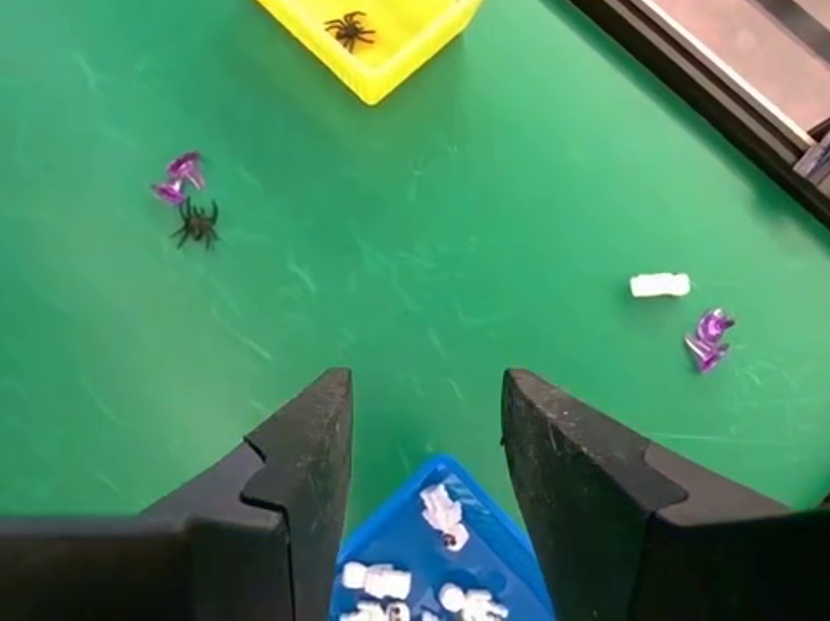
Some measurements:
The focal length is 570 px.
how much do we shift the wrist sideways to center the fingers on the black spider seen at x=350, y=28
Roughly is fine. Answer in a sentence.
Laterally, the black spider seen at x=350, y=28 lies away from the gripper tips by 3 centimetres to the left.
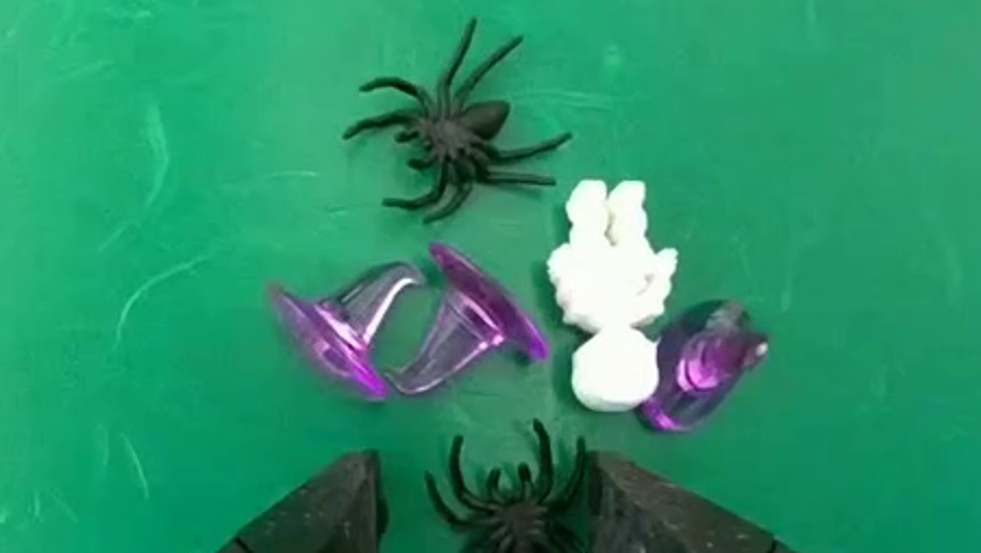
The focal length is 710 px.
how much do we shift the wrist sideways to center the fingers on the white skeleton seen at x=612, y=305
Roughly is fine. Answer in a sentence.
Laterally, the white skeleton seen at x=612, y=305 lies away from the gripper tips by 2 centimetres to the right.
